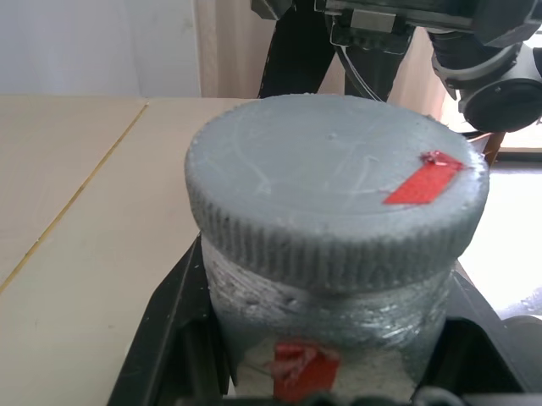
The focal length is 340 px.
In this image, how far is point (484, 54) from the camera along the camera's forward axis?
0.255 meters

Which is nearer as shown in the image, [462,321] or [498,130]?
[462,321]

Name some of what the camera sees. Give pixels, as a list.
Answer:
- lid (334, 199)

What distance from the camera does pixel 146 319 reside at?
0.061 metres

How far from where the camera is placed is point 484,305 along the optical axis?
6.3 centimetres

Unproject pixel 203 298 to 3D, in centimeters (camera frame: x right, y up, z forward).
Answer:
(-1.3, -1.8, 6.4)

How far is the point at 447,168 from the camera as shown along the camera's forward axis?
5.8cm

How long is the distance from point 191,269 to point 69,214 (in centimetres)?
32.4

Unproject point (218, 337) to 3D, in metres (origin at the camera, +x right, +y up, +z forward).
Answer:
(-0.011, -0.026, 0.064)

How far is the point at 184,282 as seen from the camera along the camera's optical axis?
0.068 meters

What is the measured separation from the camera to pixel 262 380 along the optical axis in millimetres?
62

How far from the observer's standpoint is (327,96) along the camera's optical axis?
0.235 feet

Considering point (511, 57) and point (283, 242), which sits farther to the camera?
point (511, 57)

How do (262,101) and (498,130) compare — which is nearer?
(262,101)

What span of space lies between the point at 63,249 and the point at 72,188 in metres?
0.105

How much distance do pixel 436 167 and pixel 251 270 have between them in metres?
0.037

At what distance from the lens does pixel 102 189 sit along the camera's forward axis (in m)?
0.374

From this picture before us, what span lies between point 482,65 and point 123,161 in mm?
398
